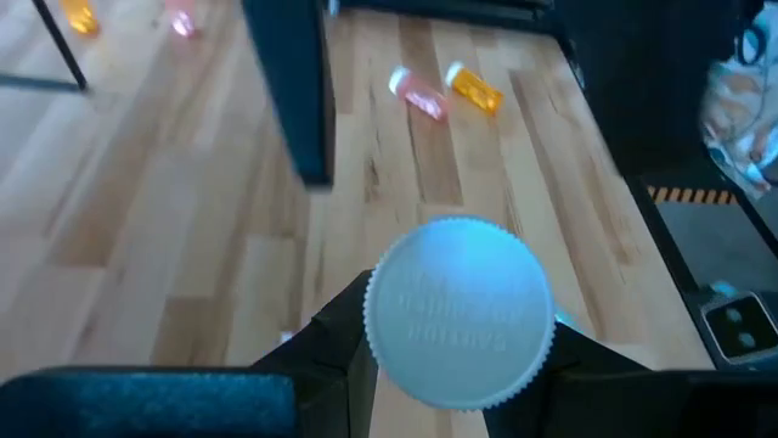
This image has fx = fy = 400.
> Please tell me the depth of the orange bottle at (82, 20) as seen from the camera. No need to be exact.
About 382 mm.
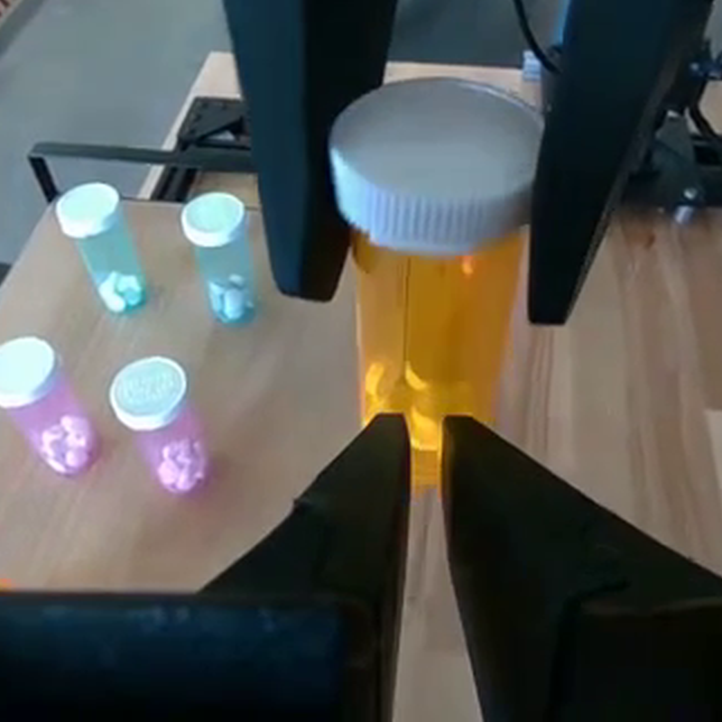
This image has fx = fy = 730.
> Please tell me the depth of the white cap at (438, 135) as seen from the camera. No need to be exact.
About 99 mm.
